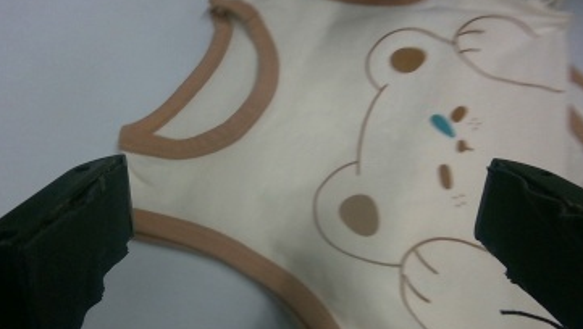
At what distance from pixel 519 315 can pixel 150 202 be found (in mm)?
185

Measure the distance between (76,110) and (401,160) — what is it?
0.19m

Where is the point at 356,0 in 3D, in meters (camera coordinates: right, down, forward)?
(0.046, -0.117, 0.250)

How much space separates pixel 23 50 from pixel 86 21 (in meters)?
0.04

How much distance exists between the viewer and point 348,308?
16.3 cm

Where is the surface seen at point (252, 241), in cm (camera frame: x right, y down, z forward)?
(-2.0, 3.8, 17.4)

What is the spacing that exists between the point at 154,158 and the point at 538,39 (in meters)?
0.26

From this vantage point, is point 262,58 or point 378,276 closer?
point 378,276

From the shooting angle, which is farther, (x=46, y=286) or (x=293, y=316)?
(x=293, y=316)

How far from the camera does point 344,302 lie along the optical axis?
0.16 m

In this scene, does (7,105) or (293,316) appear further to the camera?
(7,105)

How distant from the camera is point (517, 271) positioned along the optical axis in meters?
0.07

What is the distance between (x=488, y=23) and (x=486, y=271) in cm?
16.2

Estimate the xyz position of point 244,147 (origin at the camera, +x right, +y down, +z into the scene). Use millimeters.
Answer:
(-27, -10, 195)

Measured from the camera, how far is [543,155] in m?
0.21

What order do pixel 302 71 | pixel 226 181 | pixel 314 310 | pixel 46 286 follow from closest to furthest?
1. pixel 46 286
2. pixel 314 310
3. pixel 226 181
4. pixel 302 71

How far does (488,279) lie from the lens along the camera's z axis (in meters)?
0.17

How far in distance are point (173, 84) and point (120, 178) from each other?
144mm

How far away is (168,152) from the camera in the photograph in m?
0.19

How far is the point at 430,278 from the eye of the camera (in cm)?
17.3

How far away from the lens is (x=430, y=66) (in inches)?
8.93

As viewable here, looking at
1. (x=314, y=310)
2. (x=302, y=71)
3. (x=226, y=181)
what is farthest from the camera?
(x=302, y=71)

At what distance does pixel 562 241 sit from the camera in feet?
0.22
